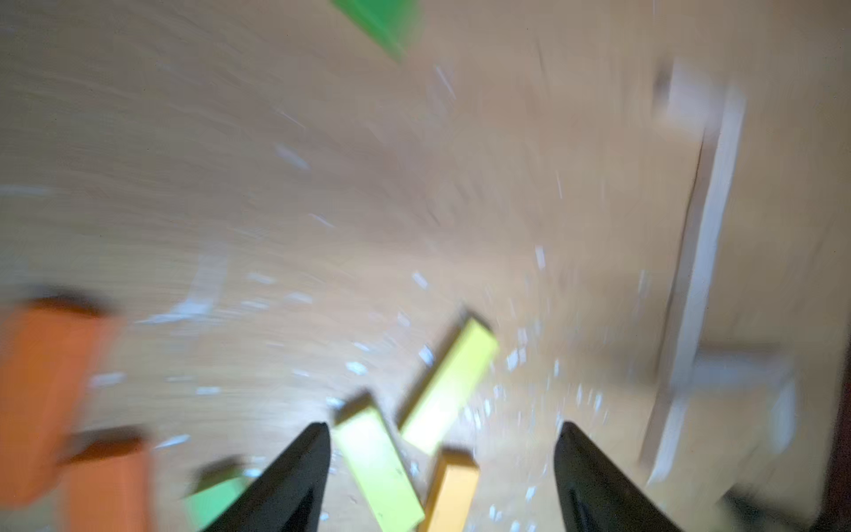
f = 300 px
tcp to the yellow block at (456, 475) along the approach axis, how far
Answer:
6.6 centimeters.
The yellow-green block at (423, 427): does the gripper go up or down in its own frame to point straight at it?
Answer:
Down.
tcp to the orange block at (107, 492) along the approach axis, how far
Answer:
2.4 centimeters.
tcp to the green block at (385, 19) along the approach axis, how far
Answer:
16.5 centimeters.
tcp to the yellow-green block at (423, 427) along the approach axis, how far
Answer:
7.4 centimeters.
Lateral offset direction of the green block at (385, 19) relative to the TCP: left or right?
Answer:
Left.
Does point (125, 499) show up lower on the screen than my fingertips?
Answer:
Yes.
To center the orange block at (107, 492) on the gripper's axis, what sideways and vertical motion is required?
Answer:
Left 16.5 centimeters, down 7.3 centimeters.
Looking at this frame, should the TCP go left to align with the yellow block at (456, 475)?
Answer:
No.
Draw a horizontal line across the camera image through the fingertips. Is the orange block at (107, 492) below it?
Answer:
Yes.
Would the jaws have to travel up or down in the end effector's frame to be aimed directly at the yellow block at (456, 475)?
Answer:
Down.
